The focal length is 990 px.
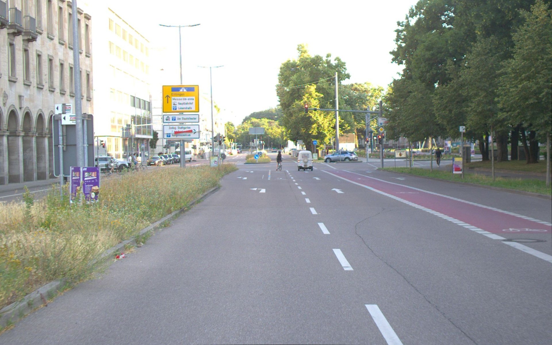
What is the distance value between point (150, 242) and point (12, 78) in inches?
1780

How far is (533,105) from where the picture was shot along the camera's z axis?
38560 millimetres

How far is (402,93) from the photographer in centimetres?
7901

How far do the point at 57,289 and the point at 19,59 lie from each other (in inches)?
2115

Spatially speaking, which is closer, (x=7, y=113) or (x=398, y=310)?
(x=398, y=310)

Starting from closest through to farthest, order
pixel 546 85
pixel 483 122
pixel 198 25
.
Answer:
pixel 546 85, pixel 483 122, pixel 198 25

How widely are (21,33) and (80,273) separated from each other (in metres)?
52.9

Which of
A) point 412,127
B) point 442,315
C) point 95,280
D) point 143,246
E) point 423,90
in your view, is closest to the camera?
point 442,315

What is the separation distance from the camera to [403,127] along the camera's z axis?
7828 cm

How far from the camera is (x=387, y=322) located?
922 cm

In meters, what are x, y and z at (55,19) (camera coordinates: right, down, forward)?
(-15.79, -10.71, 71.26)

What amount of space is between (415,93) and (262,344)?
236 ft

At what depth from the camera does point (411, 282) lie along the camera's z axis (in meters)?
12.3

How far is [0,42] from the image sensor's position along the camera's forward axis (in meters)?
56.9

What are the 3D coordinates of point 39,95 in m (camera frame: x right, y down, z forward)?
(-15.68, -4.89, 65.78)

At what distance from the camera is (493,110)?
48.0 metres

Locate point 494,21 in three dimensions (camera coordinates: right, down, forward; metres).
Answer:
(11.35, -7.58, 50.81)

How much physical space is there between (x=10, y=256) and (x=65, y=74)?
66.4m

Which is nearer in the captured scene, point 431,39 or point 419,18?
point 431,39

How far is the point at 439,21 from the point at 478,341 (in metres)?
69.5

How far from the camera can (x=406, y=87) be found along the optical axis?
7863cm

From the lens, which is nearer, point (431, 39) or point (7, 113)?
point (7, 113)

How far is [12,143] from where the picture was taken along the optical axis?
59.3 meters
